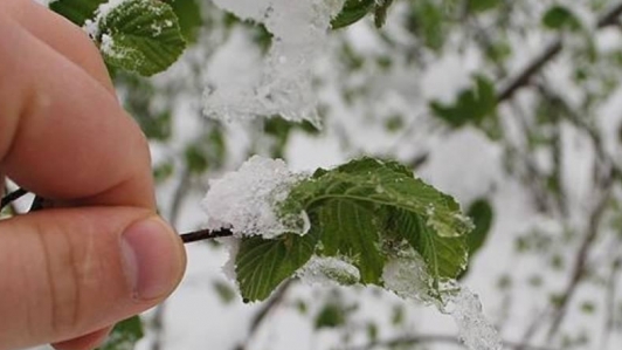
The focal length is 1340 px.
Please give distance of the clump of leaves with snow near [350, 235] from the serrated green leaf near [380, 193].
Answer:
2.0 centimetres
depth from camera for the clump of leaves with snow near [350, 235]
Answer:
26.1 centimetres
